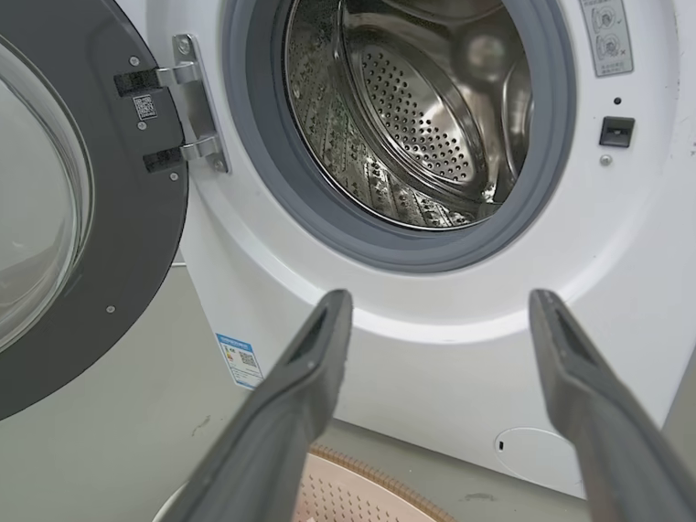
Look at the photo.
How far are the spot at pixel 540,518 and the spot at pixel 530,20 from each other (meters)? roughly 0.568 meters
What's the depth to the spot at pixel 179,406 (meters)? Roughly 0.819 meters.
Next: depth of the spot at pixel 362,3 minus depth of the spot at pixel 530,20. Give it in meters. Something like 0.449 meters.
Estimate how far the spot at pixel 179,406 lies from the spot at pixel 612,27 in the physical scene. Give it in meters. Best guess: 0.816 meters.
